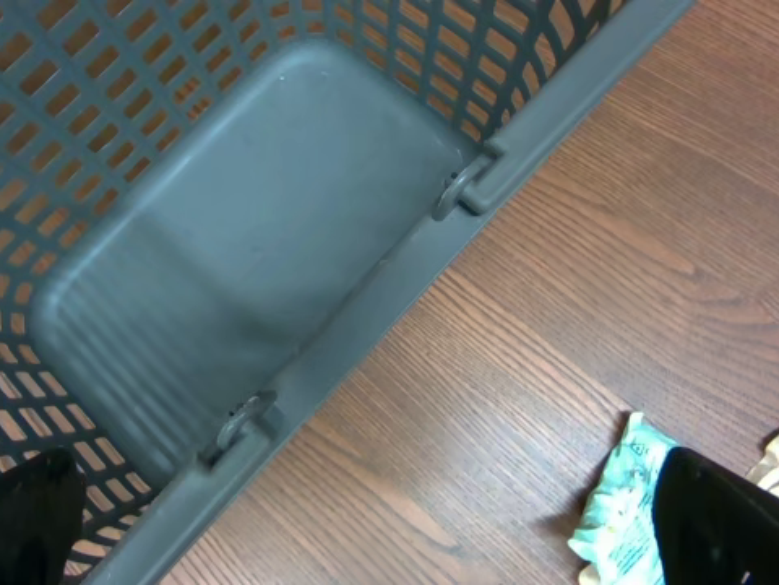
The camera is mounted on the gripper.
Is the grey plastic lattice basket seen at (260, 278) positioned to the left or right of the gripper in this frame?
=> left
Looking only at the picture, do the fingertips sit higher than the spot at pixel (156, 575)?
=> yes
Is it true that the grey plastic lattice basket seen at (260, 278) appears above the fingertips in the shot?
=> yes
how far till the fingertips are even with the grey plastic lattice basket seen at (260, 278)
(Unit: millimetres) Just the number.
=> 322
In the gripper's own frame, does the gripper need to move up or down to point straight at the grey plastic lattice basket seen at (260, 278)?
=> down
